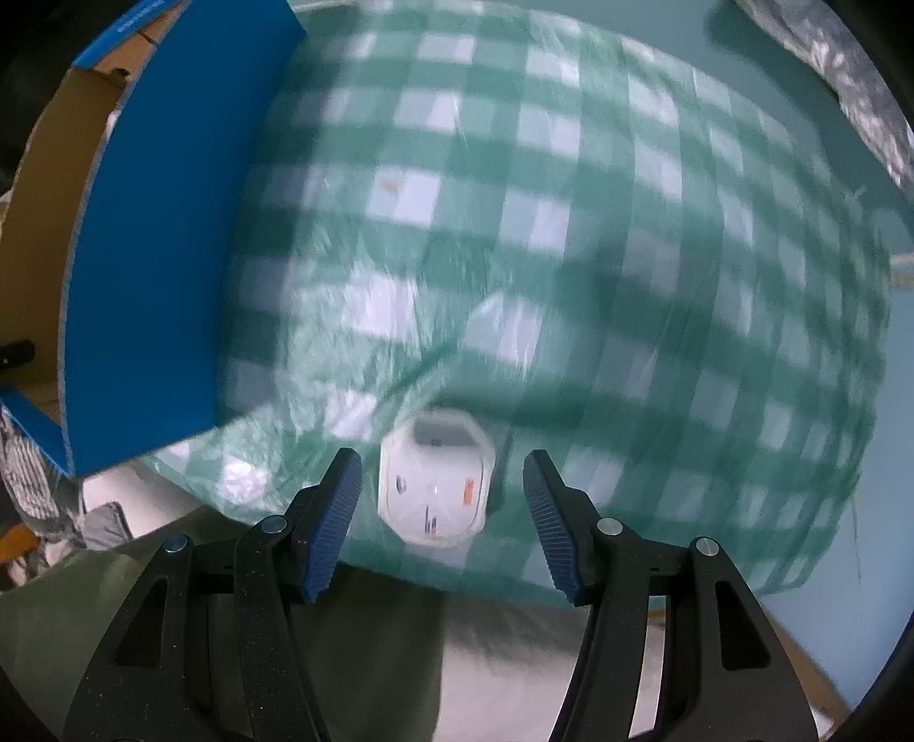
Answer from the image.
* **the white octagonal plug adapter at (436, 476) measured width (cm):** 5.4
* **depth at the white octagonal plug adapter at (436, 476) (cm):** 15.9
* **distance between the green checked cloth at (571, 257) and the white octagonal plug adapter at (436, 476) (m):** 0.127
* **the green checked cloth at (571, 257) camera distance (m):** 0.165
